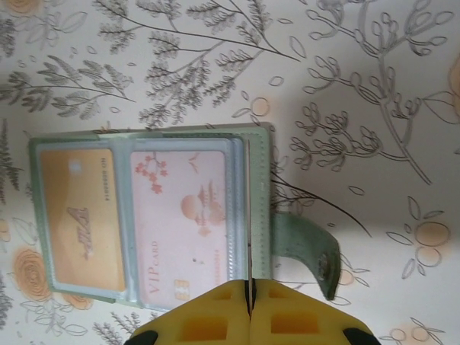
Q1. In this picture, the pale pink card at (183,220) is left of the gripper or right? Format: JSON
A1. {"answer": "left"}

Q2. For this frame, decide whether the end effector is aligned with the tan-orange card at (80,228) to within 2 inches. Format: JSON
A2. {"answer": false}

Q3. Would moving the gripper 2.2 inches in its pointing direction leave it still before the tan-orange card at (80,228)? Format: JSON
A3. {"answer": true}

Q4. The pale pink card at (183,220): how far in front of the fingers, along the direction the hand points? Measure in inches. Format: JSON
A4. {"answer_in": 2.4}

